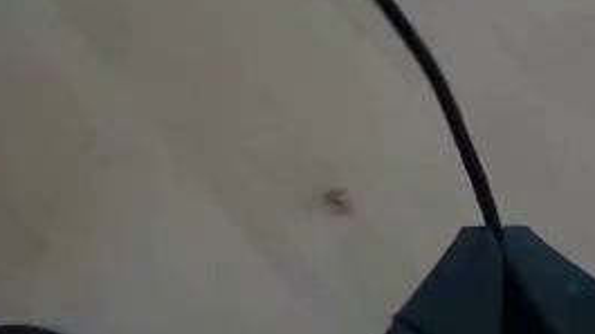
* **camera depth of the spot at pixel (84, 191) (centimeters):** 14.7
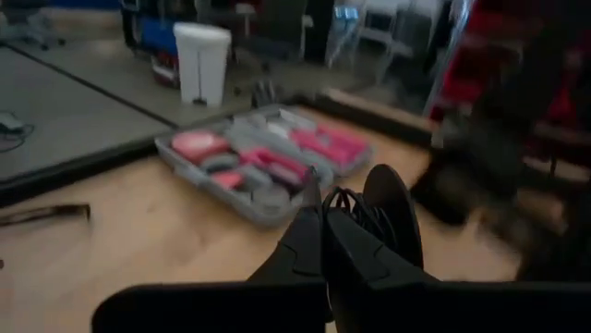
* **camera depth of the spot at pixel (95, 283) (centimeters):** 22.0
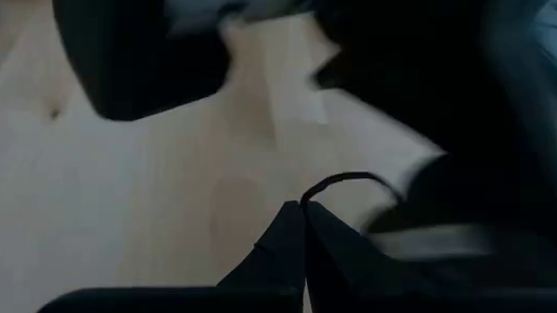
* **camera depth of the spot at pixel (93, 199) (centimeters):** 17.1
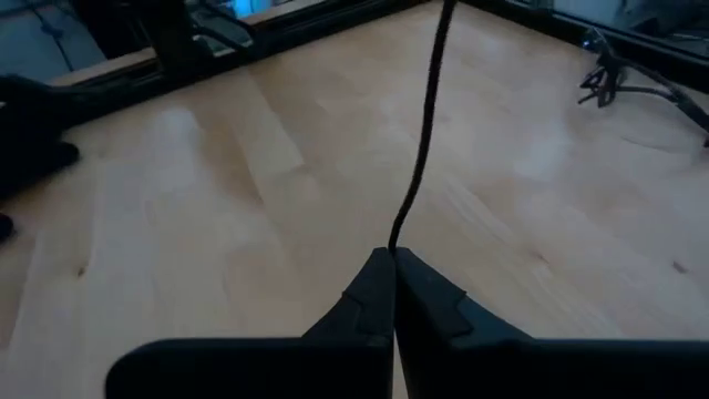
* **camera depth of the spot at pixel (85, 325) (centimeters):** 22.0
